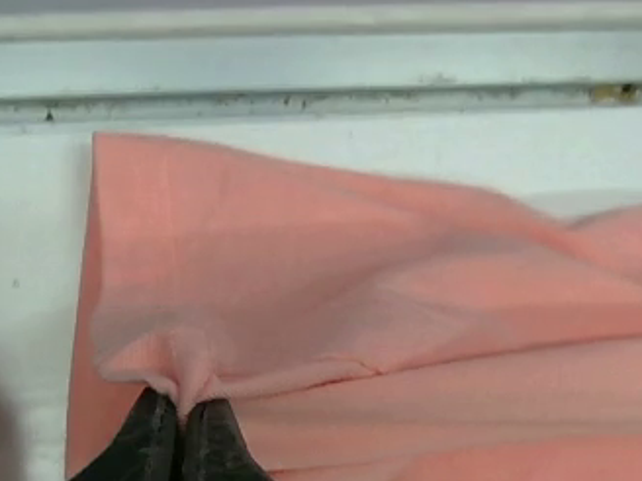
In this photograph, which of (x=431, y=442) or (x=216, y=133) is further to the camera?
(x=216, y=133)

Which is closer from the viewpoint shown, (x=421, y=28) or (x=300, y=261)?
(x=300, y=261)

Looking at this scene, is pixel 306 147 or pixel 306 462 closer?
pixel 306 462

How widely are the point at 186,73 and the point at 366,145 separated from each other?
0.066 m

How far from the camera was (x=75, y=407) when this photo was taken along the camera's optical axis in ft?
0.725

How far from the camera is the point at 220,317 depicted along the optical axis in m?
0.219

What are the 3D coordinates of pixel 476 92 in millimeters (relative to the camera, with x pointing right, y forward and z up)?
(54, 289, 52)

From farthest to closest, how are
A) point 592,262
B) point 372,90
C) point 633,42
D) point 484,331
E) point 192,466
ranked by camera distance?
1. point 633,42
2. point 372,90
3. point 592,262
4. point 484,331
5. point 192,466

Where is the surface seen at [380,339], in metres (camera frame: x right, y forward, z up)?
(0.016, 0.214, -0.028)

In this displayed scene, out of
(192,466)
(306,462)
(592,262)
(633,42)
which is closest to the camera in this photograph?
(192,466)

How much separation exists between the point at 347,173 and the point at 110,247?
80mm

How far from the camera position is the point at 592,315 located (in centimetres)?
24.5

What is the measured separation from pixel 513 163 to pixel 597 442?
95 millimetres

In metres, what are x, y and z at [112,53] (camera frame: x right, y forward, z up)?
(-0.072, 0.264, 0.064)

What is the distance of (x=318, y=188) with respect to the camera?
244mm

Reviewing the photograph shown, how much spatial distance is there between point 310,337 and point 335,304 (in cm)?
1.6

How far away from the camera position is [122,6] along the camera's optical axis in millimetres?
264

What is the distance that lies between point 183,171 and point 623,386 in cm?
14.9

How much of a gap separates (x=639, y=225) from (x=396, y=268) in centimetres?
8.7

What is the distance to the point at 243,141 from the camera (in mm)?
257

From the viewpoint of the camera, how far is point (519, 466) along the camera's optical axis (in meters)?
0.237

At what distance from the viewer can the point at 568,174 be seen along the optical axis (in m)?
0.275

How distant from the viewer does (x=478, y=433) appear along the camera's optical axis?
9.05 inches
